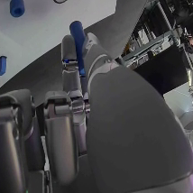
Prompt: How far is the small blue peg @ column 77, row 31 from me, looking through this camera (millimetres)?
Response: The small blue peg @ column 77, row 31 sits about 130 millimetres away.

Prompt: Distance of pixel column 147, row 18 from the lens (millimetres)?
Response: That's 1202 millimetres.

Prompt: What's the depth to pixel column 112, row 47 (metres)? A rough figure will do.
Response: It's about 0.43 metres away.

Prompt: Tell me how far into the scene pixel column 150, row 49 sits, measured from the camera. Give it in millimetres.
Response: I'd say 1173 millimetres.

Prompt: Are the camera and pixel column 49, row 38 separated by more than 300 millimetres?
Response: no

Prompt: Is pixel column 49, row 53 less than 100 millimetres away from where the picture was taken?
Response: no

